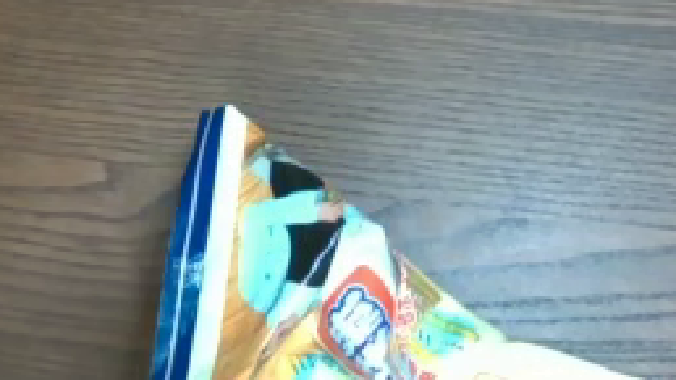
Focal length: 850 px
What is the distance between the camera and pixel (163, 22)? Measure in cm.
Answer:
39.9 cm
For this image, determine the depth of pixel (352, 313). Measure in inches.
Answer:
11.5 in
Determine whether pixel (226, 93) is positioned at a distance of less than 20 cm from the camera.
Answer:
no
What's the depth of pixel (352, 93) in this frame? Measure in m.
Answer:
0.395 m
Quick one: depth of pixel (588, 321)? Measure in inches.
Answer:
15.0 in
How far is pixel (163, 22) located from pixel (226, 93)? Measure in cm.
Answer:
4.7 cm
